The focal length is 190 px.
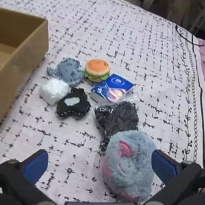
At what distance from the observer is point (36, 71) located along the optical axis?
0.348m

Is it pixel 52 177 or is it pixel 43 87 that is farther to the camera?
pixel 43 87

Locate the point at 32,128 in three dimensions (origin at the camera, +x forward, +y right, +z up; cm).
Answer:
(28.0, -11.3, -4.1)

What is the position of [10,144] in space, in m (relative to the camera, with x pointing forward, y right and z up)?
(0.254, -0.141, -0.064)

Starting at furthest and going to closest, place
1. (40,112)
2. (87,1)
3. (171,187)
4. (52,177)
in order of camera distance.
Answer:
1. (87,1)
2. (40,112)
3. (52,177)
4. (171,187)

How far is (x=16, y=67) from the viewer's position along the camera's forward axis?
24.9 centimetres

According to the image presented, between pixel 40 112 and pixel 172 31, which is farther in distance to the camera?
pixel 172 31

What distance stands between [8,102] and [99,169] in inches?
6.85

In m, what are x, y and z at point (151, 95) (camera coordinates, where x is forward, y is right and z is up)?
(0.372, 0.101, 0.015)

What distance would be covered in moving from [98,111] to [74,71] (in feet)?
0.332

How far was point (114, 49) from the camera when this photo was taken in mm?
442

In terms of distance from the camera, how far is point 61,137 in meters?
0.279

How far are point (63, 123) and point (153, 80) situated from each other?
0.221 m

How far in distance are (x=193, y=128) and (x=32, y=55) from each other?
1.181ft

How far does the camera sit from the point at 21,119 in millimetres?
285

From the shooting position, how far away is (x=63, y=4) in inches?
20.70

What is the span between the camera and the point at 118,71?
1.318 ft

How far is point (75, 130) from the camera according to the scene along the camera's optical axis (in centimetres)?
29.1

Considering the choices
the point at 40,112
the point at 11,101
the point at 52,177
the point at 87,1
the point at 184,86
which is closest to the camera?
the point at 52,177

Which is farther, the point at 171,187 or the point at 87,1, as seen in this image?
the point at 87,1

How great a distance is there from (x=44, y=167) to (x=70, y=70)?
0.242 m

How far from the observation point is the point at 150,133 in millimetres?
328

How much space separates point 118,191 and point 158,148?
0.418 ft
